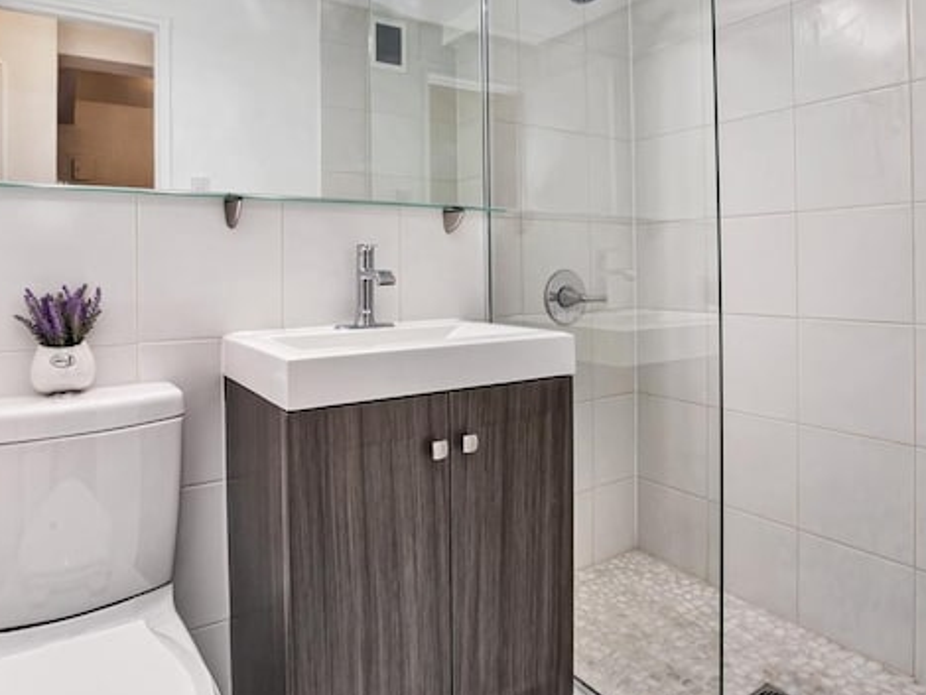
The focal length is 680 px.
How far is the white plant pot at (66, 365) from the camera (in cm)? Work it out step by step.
Opposite edges: (29, 368), (96, 368)
Actual size ~ 11.8 cm
Size in pixels = 96 - 29 = 67 px
Distance = focal length * actual size / size in pixels = 680 * 11.8 / 67 = 119.8 cm
